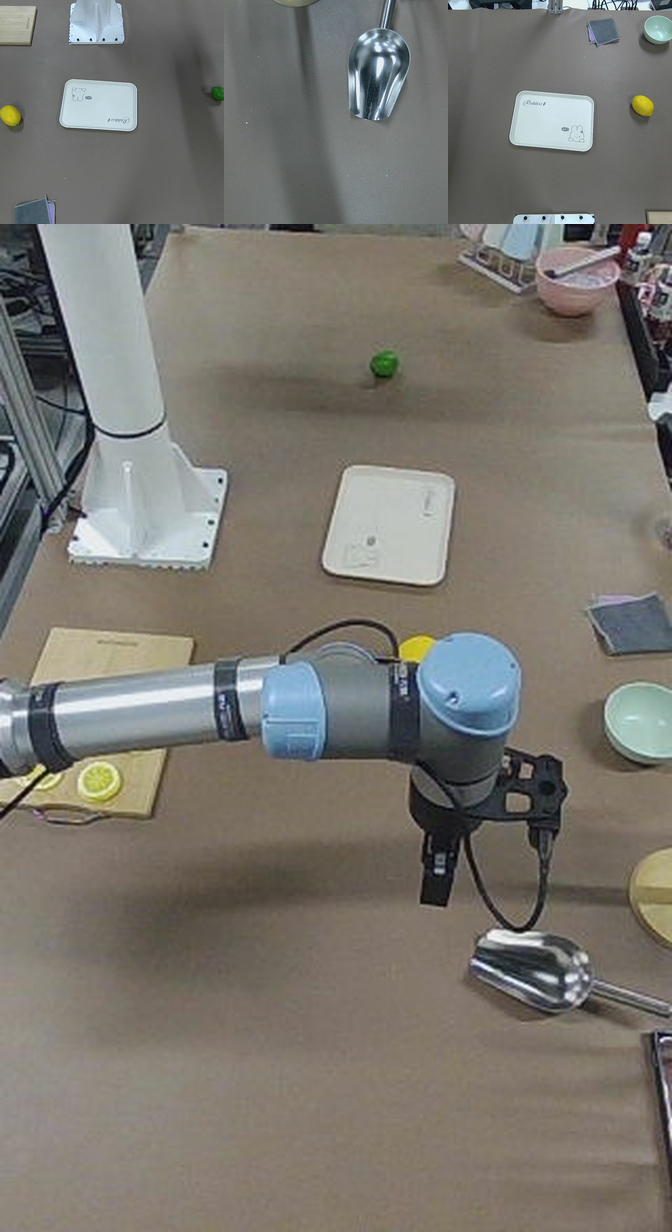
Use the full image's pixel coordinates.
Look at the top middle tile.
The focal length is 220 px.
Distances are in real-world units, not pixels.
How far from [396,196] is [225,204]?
297 millimetres

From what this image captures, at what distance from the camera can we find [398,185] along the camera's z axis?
364mm

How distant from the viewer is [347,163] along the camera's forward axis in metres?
0.372

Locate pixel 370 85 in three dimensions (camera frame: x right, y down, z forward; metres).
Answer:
(0.056, -0.043, 0.349)

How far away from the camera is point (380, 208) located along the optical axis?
1.200ft

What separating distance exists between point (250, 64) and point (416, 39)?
292mm

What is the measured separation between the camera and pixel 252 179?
38.4 centimetres

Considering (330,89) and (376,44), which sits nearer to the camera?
(376,44)

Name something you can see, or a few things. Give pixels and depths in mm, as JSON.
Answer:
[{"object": "metal scoop", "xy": [378, 74], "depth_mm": 345}]

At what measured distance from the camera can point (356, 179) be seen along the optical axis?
0.370 meters

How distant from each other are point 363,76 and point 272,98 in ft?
0.537

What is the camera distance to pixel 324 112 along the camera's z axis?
0.376 m

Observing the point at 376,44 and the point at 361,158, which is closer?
the point at 376,44

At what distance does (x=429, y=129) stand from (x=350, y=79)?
15.9 cm

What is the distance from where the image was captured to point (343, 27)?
376 mm

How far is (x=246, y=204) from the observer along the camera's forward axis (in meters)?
0.384

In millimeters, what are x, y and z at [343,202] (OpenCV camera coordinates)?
(13, 156, 371)

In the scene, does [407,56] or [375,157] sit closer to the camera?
[407,56]
